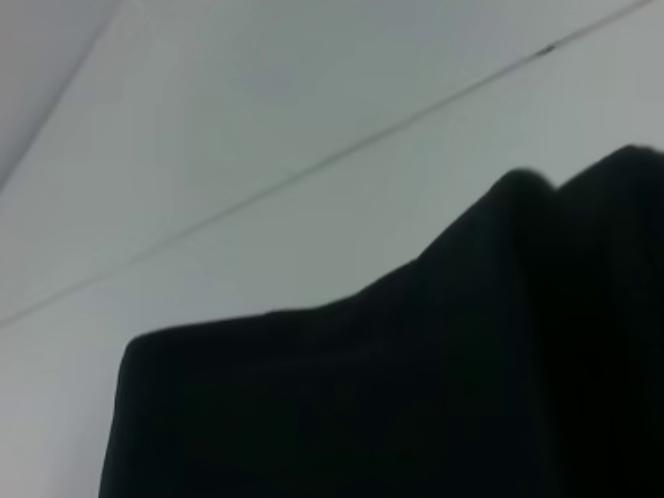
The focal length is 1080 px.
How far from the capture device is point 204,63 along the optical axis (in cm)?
90.8

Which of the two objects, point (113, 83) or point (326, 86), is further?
point (113, 83)

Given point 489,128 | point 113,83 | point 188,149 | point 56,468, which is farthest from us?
point 113,83

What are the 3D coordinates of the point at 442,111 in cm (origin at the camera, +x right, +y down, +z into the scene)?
(5.5, -6.8, 54.1)

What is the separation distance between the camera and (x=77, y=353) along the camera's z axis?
67.5 cm

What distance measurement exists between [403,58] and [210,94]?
260 millimetres

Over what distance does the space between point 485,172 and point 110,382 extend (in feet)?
0.846

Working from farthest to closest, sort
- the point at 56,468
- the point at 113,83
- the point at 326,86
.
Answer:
the point at 113,83 → the point at 326,86 → the point at 56,468

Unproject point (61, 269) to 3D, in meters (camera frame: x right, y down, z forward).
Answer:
(-0.203, 0.015, 0.811)

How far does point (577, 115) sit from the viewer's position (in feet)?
1.482

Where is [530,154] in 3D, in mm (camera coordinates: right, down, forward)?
(83, -39, 456)

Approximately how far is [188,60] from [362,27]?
0.294 meters

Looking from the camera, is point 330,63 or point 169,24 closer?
point 330,63

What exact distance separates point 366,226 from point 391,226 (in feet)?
0.067

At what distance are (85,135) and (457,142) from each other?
61.0 cm

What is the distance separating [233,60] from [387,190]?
0.368 metres

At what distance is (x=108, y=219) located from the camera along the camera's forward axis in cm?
81.6

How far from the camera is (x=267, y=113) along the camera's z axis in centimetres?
72.1

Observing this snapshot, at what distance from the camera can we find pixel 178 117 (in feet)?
2.823

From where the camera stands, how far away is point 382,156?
0.554m

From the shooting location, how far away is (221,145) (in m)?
0.744

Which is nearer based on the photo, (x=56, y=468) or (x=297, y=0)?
(x=56, y=468)

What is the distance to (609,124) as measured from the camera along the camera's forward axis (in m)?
0.430
